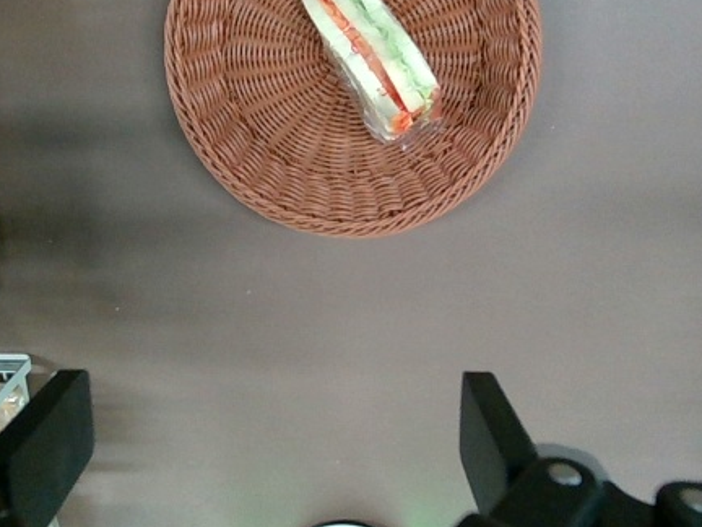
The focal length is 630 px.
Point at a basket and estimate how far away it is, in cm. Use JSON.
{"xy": [244, 130], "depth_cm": 55.2}
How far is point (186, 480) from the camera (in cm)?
68.2
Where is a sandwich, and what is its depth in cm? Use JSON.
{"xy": [371, 52], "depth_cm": 45.0}
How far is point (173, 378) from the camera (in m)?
0.647
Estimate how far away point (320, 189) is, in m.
0.554
